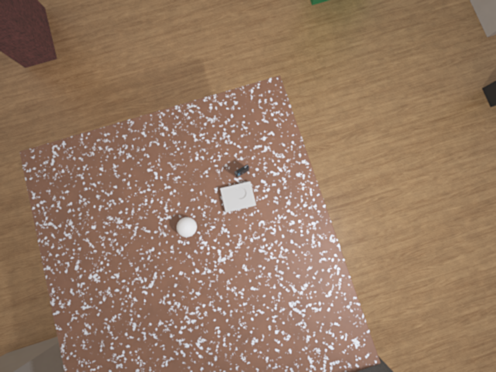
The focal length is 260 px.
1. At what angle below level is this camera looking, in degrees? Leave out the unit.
83
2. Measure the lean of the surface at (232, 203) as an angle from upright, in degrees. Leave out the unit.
90
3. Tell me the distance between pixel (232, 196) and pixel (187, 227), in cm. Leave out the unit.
15.6
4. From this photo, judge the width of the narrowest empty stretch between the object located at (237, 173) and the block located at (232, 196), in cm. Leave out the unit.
2.3
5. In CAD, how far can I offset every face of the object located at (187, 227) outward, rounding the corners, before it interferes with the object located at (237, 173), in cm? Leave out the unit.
17.9
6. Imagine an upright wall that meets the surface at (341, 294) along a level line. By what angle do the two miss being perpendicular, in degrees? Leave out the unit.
0
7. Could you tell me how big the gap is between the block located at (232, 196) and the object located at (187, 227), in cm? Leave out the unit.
9.1
